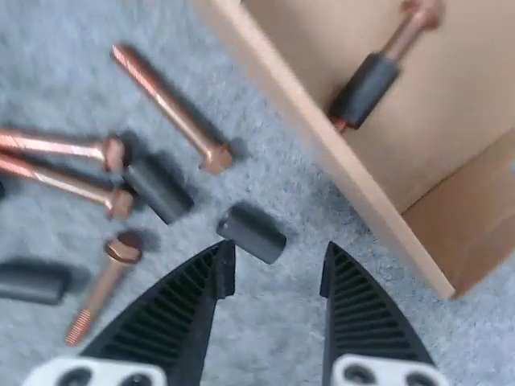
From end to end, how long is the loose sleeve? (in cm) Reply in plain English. 3.6 cm, roughly.
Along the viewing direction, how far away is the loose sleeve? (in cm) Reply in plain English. The depth is 18.7 cm.
